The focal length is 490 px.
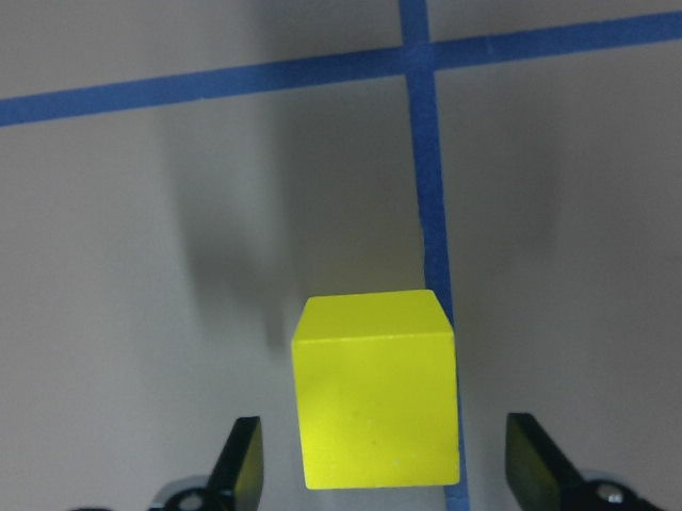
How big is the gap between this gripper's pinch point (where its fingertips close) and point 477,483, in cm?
7.9

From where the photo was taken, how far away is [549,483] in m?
0.117

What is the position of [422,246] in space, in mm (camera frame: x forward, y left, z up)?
(192, -31, 4)

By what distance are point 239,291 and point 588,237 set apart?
138mm

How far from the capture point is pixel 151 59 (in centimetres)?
18.1

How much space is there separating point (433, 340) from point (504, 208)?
69 mm

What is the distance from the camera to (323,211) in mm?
191

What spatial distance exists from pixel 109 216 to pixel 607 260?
195 mm

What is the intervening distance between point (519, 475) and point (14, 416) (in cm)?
20.4

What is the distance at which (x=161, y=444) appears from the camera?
212 millimetres

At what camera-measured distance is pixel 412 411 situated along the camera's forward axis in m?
0.152

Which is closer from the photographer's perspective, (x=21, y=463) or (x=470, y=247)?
(x=470, y=247)

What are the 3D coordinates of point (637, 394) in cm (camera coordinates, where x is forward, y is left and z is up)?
(20.2, -12.0, -5.6)

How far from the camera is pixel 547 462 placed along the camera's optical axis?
119 millimetres

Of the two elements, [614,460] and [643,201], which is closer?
[643,201]

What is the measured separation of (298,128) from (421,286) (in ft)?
0.254

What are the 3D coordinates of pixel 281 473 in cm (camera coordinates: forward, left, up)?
(21.3, 2.7, -9.3)

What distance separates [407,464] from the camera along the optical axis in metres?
0.156

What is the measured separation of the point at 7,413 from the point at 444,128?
21.6 centimetres

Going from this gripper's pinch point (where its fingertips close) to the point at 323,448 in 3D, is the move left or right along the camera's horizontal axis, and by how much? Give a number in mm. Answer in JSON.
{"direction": "left", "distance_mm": 19}

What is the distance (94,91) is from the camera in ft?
0.604

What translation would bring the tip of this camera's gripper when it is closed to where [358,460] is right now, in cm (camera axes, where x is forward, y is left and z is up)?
(-0.4, 0.8, -0.7)

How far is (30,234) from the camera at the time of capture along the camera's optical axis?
0.642 ft

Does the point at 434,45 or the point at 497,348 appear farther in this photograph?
the point at 497,348

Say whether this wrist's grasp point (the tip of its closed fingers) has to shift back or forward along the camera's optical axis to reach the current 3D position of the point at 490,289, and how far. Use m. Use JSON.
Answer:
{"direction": "forward", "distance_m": 0.035}
